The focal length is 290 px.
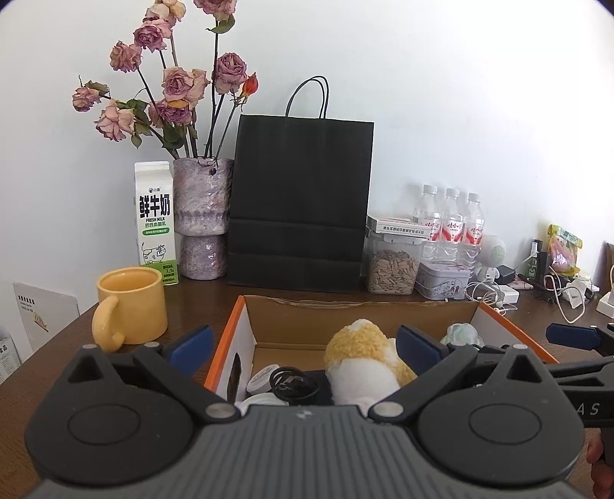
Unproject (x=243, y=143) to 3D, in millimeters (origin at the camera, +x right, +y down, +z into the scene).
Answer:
(-113, -207, 492)

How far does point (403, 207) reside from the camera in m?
0.63

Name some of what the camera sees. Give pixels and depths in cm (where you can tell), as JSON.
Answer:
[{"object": "yellow mug", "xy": [131, 307], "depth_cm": 29.7}, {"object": "yellow-and-white plush toy", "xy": [365, 361], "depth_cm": 20.7}, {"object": "black paper bag", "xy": [301, 200], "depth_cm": 51.6}, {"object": "milk carton", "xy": [155, 223], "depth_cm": 46.6}, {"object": "small coiled black cable", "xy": [294, 385]}, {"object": "cardboard box", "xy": [361, 313]}]

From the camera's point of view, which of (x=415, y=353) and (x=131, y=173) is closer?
(x=415, y=353)

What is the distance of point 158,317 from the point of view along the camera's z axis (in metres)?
0.34

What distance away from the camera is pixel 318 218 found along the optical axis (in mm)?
521

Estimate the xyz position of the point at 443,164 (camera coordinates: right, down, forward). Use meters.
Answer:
(0.330, -0.217, 0.601)

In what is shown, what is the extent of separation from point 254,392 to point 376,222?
329 millimetres

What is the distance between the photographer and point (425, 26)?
50.3cm

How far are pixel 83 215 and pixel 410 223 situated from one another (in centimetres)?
81.6

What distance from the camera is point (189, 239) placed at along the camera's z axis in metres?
0.54

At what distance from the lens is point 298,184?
1.673 feet

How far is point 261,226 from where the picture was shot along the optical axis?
0.53 metres

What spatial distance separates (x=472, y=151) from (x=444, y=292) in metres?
0.36

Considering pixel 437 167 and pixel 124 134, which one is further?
pixel 437 167

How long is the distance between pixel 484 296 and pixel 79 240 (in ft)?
3.45

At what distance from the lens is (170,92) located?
365 millimetres

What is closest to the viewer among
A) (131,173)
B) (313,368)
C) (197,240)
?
(313,368)
